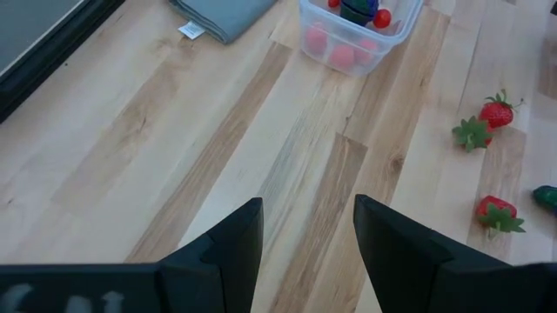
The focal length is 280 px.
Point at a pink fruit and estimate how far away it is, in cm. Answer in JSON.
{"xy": [341, 59], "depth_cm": 32.7}
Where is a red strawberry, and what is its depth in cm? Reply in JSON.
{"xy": [496, 113], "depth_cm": 32.7}
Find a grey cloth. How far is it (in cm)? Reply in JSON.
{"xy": [224, 16], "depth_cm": 34.8}
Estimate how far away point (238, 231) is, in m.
0.074
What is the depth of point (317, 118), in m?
0.328
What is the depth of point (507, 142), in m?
0.344
